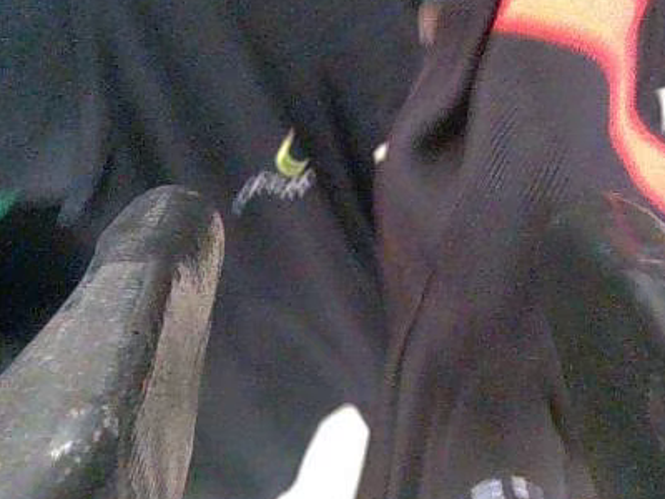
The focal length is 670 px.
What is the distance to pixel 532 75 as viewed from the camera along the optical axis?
12.3cm

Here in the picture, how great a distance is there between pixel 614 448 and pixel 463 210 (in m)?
0.056

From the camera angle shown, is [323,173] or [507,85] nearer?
[507,85]

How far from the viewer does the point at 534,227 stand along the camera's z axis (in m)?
0.114

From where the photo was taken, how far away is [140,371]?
0.062 metres

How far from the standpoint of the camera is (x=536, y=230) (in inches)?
4.48

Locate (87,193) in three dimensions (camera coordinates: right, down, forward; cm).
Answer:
(-8.1, -1.8, 22.0)

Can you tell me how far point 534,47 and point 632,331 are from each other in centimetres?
7.1

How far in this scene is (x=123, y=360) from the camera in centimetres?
6.1

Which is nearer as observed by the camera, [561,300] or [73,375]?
[73,375]

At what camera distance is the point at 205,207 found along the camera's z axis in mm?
95

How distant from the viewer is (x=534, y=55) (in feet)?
0.407

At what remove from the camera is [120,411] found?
0.191 ft

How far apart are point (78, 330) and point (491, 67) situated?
3.58 inches

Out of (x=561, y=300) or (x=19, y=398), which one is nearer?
(x=19, y=398)

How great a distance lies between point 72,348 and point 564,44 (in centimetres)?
10.4

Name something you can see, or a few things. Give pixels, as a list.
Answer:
- black garment [298,103]

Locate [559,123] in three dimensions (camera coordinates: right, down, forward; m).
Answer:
(0.041, -0.023, 0.121)
